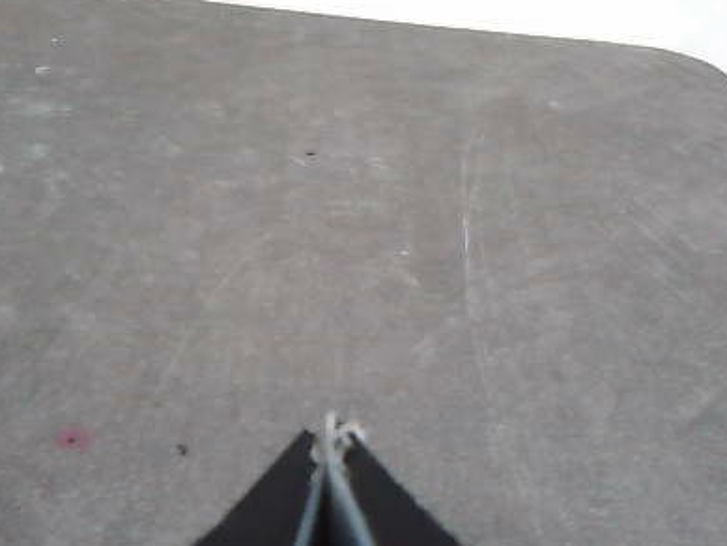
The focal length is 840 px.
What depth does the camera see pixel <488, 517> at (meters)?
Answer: 0.283 m
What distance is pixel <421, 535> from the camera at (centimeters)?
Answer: 9.5 cm
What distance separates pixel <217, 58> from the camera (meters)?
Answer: 0.607 m
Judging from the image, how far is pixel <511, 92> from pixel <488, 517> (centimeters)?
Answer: 42.2 cm
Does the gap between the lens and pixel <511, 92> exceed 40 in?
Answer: no
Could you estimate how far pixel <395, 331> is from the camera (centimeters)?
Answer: 36.2 cm
